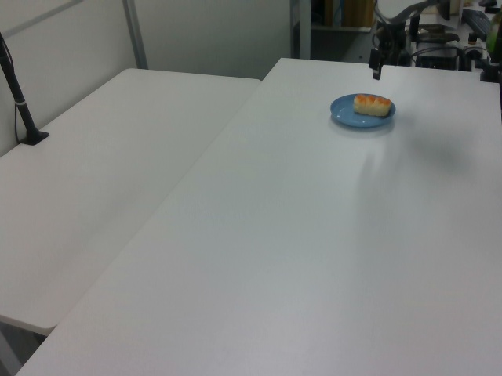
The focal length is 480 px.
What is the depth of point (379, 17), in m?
1.276
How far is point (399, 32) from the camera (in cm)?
129.4
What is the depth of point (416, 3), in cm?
107.1
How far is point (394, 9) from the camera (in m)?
1.113
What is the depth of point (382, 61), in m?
1.350
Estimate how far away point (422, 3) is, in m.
1.060
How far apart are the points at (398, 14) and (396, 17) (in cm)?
1.1
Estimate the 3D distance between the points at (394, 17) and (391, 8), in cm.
2.5
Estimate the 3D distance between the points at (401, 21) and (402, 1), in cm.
5.4
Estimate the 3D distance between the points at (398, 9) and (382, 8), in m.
0.041
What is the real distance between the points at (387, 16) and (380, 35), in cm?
18.1
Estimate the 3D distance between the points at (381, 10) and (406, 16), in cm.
6.1
